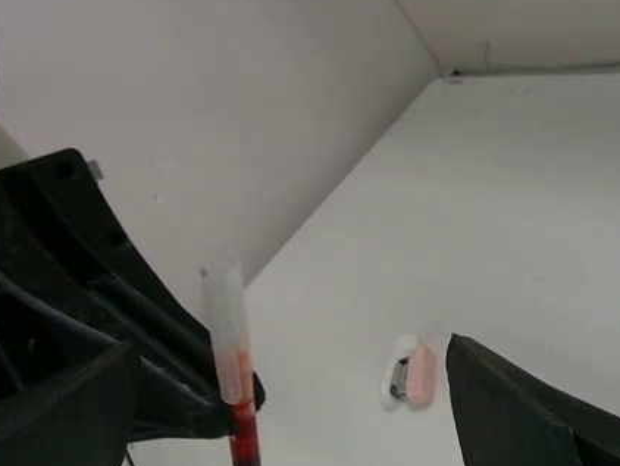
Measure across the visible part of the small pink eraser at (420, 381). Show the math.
Physical size ≈ 5.7 cm
Endpoints: (418, 408), (424, 343)
Size in the image = √((424 − 418)² + (408 − 343)²) = 65 px
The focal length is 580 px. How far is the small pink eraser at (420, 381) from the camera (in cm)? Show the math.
Distance = focal length × physical size / size in the image = 580 × 5.7 / 65 = 50.9 cm
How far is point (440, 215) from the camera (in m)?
0.668
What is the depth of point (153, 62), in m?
0.736
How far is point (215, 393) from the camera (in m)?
0.180
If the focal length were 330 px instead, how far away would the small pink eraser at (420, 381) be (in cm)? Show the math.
Distance = focal length × physical size / size in the image = 330 × 5.7 / 65 = 28.9 cm
